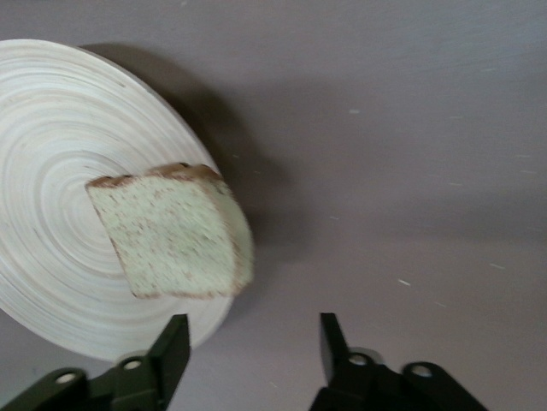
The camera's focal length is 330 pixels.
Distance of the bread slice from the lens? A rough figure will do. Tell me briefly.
25 cm from the camera.
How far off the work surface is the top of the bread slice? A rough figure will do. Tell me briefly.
It reaches 6 cm.
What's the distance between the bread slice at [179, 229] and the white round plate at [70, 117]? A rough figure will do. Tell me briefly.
I get 13 cm.
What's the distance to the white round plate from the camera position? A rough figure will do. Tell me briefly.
That's 26 cm.
